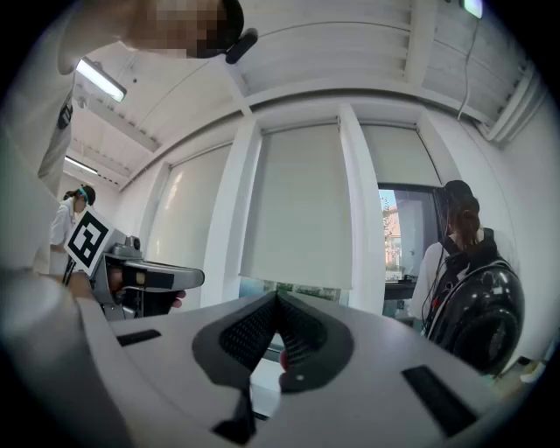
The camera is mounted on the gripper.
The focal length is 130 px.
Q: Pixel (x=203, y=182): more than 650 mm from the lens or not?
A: yes
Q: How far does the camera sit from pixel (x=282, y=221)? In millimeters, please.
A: 910 mm
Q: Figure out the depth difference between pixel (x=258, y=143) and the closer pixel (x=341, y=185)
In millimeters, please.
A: 307 mm
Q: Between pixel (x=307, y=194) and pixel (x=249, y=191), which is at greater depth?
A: pixel (x=249, y=191)
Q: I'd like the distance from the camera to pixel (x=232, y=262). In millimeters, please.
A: 850 mm
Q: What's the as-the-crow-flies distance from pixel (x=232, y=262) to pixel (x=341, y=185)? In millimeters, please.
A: 920 mm
